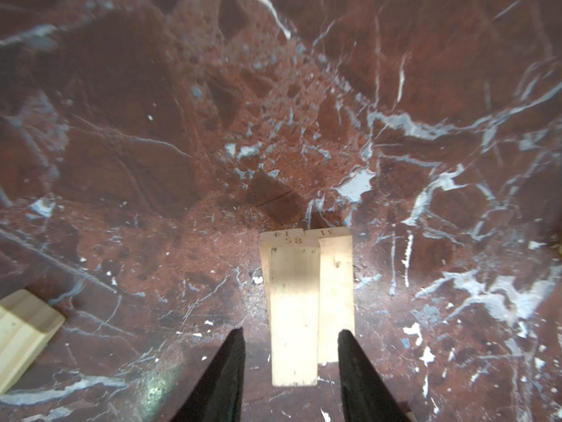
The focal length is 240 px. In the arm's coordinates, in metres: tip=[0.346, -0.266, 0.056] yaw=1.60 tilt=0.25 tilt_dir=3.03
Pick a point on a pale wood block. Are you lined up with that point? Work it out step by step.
Pale wood block: at (289, 251)
Going straight down, the gripper lands at: (290, 310)
Error right in the picture ~ 0.000 m
Error up in the picture ~ 0.029 m
Picture right, in the arm's axes = (cos(yaw), sin(yaw)) = (cos(1.60), sin(1.60)) = (-0.029, 1.000)
Picture up, in the arm's axes = (-sin(yaw), cos(yaw)) = (-1.000, -0.029)
Move = error right * picture right + error up * picture up = 0.000 * (-0.029, 1.000) + 0.029 * (-1.000, -0.029) = (-0.029, -0.001) m
New position = tip + move = (0.346, -0.266) + (-0.029, -0.001) = (0.317, -0.267) m
Distance to move = sqrt((-0.029)**2 + (-0.001)**2) = 0.029 m
Lined up (within 0.02 m)? 0.029 >= 0.02, so no
